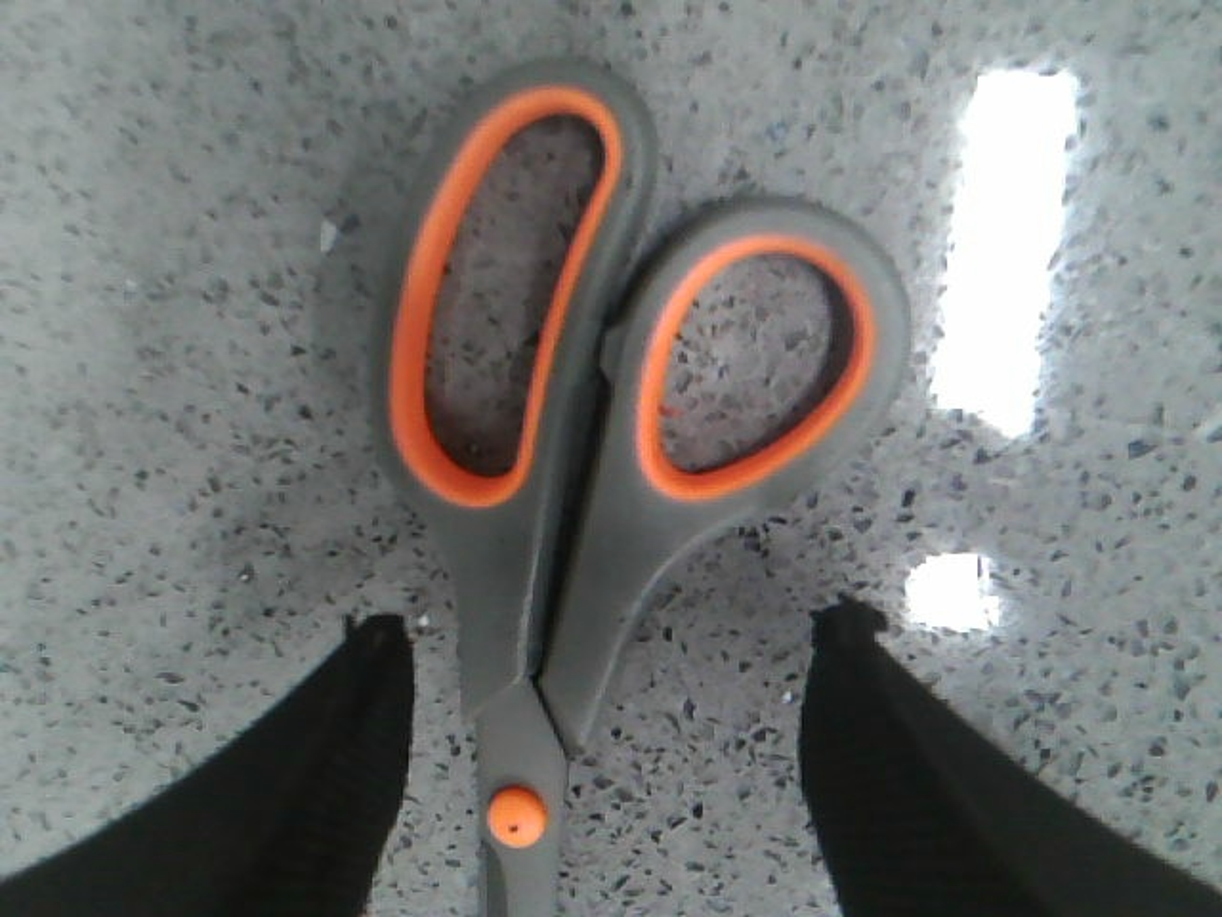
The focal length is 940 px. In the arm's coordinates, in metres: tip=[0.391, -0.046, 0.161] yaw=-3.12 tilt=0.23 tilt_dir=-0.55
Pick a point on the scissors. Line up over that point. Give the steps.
Scissors: at (558, 545)
Going straight down, the gripper lands at: (648, 574)
Error right in the picture ≈ -0.015 m
Error up in the picture ≈ 0.003 m
Picture right, in the arm's axes = (cos(yaw), sin(yaw)) = (cos(-3.12), sin(-3.12)) = (-1.000, -0.022)
Picture up, in the arm's axes = (-sin(yaw), cos(yaw)) = (0.022, -1.000)
Move = error right × picture right + error up × picture up = -0.015 × (-1.000, -0.022) + 0.003 × (0.022, -1.000) = (0.015, -0.003) m
Goal = tip + move = (0.391, -0.046) + (0.015, -0.003) = (0.406, -0.049) m
Distance to move = √(0.015² + (-0.003)²) = 0.015 m
Lined up already (within 0.02 m)? 0.015 < 0.02, so yes
